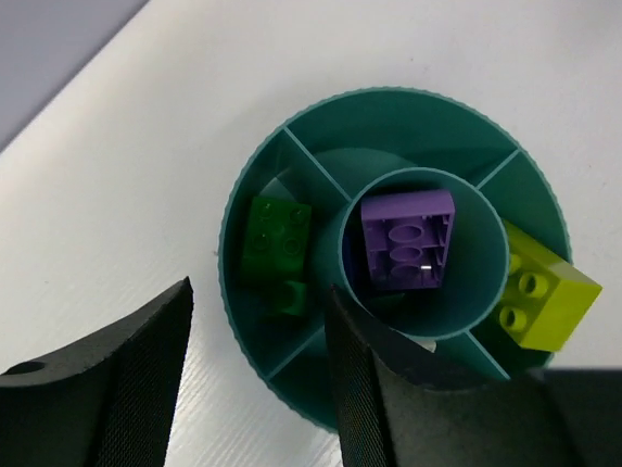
left/right distance from the fingertips to the purple brick at x=408, y=240
In cm, please.

Right: 5.5 cm

I need the approach-axis distance from the fingertips to the purple brick at x=408, y=240. In cm, please.

Approximately 1.7 cm

Should the hand be moved left or right to match up with the bowl at x=405, y=97?

Right

